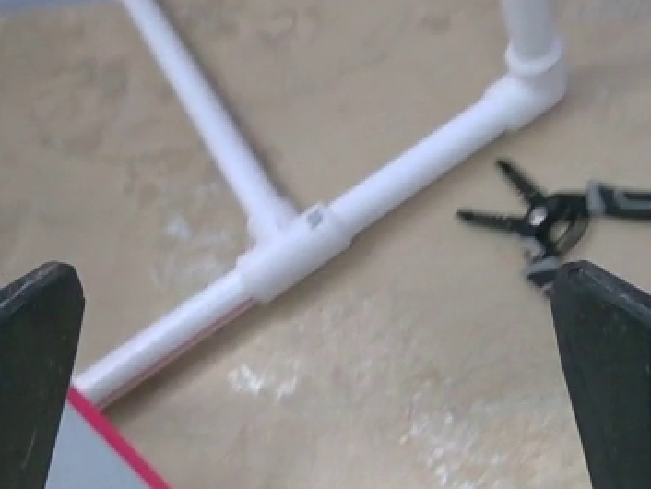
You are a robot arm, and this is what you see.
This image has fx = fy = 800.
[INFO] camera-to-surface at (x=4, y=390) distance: 4 inches.
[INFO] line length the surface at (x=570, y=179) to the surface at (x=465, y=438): 7 inches.
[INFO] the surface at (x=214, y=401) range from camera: 19 inches.
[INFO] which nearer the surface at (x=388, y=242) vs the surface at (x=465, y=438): The surface at (x=465, y=438).
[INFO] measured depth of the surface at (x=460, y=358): 18 inches.
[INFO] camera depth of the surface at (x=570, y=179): 19 inches.
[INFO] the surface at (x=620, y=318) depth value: 5 inches.
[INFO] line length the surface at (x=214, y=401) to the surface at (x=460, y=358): 6 inches.
